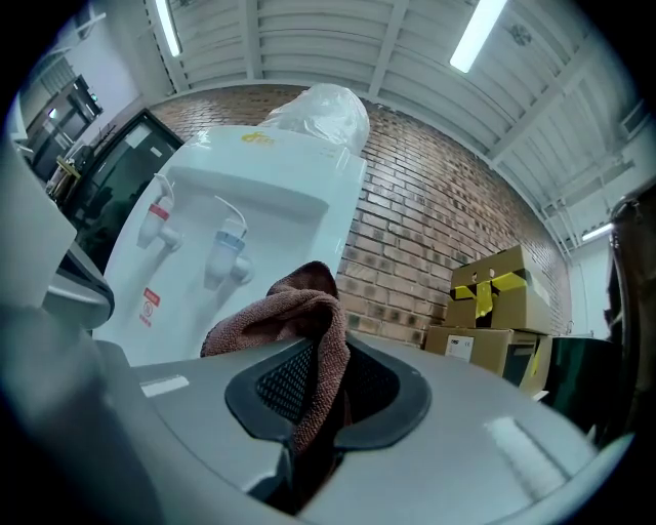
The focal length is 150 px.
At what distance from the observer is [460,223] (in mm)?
731

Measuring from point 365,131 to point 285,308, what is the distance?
1.764 feet

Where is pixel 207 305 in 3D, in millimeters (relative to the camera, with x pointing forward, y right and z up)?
(133, -128, -50)

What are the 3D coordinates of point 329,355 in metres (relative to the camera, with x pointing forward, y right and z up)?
(0.076, 0.000, -0.054)

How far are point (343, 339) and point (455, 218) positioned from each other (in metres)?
1.000

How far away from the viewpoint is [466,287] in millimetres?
419

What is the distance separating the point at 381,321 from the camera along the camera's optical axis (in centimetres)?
53.0

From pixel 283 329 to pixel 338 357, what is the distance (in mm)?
44

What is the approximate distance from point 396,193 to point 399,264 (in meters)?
0.372

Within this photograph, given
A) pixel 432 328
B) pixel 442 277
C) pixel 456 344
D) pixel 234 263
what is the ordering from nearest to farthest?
pixel 234 263 < pixel 456 344 < pixel 432 328 < pixel 442 277

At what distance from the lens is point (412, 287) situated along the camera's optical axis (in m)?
0.582

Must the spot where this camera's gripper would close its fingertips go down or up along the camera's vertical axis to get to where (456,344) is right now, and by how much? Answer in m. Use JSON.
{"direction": "down", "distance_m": 0.217}

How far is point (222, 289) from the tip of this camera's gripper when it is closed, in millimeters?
112

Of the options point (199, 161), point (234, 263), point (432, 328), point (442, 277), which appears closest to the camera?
point (234, 263)

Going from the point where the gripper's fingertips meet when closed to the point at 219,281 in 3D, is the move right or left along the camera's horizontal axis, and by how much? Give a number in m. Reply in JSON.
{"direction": "left", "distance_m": 0.078}

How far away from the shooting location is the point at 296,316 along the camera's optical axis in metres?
0.102

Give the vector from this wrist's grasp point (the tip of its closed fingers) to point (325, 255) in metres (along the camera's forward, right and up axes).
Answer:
(0.028, 0.003, 0.054)

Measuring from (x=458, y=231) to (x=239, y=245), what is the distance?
0.995 m

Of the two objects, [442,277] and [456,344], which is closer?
[456,344]

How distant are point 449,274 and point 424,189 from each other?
48.9 cm

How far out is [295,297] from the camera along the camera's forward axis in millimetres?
101

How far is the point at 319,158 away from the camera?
0.541 feet

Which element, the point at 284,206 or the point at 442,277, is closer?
the point at 284,206

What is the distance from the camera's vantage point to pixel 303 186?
149 mm

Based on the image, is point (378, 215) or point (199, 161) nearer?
point (199, 161)

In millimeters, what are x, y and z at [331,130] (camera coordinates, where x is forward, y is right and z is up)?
(268, 3, 261)

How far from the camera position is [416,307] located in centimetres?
56.0
